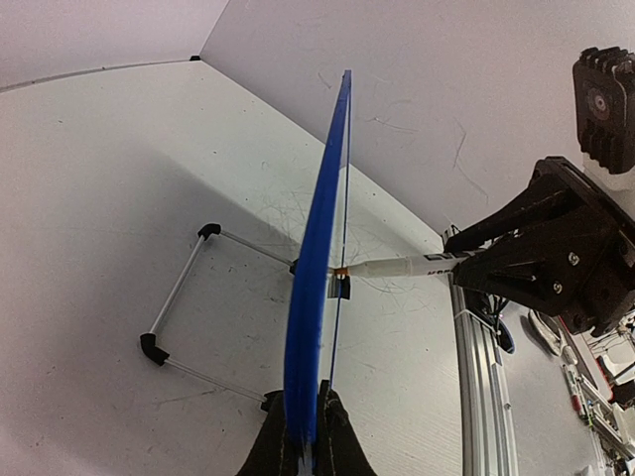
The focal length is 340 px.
Suppose a cable pulls the marker at x=403, y=266 and the metal rail at x=477, y=386 toward the lens at the same speed. Does the marker at x=403, y=266 arrive first? Answer in JSON.
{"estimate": "yes"}

Should a hand pushing the marker at x=403, y=266 toward the gripper rest on its left side, camera's view? Answer in JSON.
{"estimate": "no"}

If you ran a tape measure from the lens to each object, which of the marker at x=403, y=266 or the metal rail at x=477, y=386 would give the larger reading? Answer in JSON.
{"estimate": "the metal rail"}

Trimming the image upward from its lower edge, which of the metal rail at x=477, y=386 or the marker at x=403, y=266 is the last to be trimmed off? Answer in JSON.
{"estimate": "the marker"}

